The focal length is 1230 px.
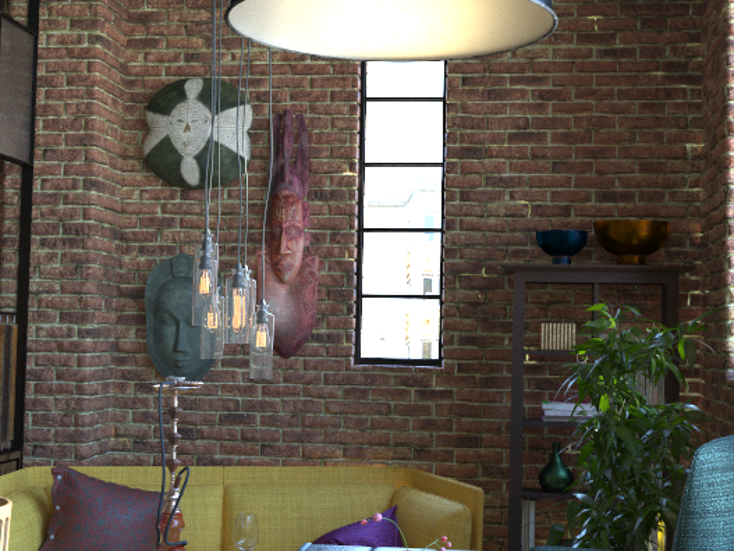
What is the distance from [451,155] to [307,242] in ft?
2.55

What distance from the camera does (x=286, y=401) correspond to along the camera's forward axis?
18.6ft

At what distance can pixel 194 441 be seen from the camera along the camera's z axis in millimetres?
5717

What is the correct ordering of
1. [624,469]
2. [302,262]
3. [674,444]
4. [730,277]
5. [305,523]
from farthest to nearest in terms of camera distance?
[302,262], [305,523], [730,277], [674,444], [624,469]

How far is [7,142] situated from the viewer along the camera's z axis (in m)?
5.25

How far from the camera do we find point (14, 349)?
5.38 metres

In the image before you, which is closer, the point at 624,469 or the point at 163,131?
the point at 624,469

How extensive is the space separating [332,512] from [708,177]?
2.16 m

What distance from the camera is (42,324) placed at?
5.46 metres

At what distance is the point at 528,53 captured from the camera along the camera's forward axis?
5.59 m

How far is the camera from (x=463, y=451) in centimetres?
555

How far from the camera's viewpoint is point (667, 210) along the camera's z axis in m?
5.48

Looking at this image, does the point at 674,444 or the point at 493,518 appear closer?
the point at 674,444

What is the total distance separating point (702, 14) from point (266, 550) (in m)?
3.04

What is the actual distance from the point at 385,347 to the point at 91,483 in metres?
1.51

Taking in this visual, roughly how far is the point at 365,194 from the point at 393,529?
1.59 meters

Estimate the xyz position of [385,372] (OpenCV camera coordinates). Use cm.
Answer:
(8, 44, 562)

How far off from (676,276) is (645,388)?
0.49m

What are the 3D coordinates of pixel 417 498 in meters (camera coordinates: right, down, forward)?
(0.21, 0.94, 5.18)

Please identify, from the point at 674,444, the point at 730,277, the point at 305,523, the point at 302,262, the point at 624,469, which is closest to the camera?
the point at 624,469

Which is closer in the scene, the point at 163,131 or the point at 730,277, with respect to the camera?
the point at 730,277

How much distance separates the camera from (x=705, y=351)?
5.31m

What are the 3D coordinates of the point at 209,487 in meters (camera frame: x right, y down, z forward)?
(-0.68, 0.92, 5.34)
